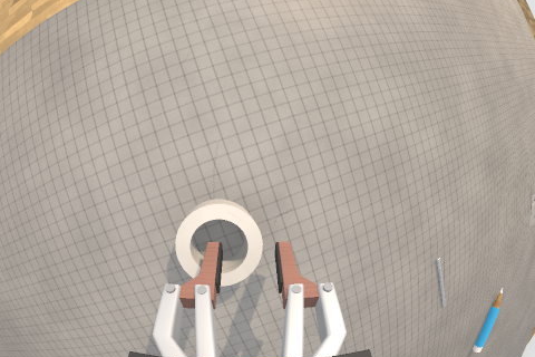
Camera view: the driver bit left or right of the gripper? I'd say right.
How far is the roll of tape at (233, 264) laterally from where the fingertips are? Maybe 9 millimetres to the left.
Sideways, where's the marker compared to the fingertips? It's 353 millimetres to the right.
